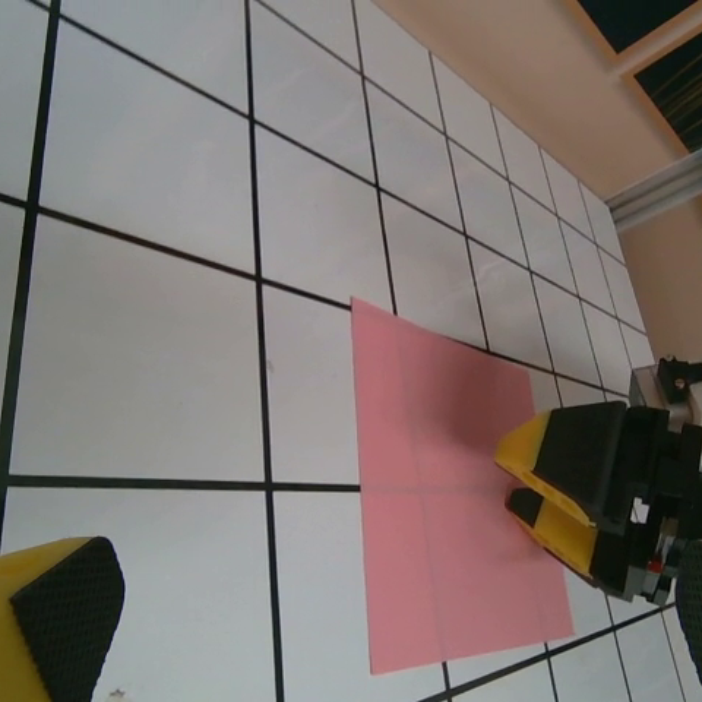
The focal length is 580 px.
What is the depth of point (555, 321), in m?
0.532
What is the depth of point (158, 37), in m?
0.286
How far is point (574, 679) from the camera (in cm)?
36.5
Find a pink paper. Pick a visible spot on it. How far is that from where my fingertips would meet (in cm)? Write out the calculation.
Where the fingertips would meet: pixel (399, 565), depth ≈ 9.4 cm
Pink paper: pixel (462, 585), depth ≈ 31.7 cm
Forward = object depth − fingertip depth = 31.7 − 9.4 = 22.3 cm
Right of the fingertips ≈ 3.8 cm
Down from the fingertips ≈ 9.3 cm
Distance = √(forward² + right² + down²) = √(22.3² + 3.8² + 9.3²) = 24.5 cm
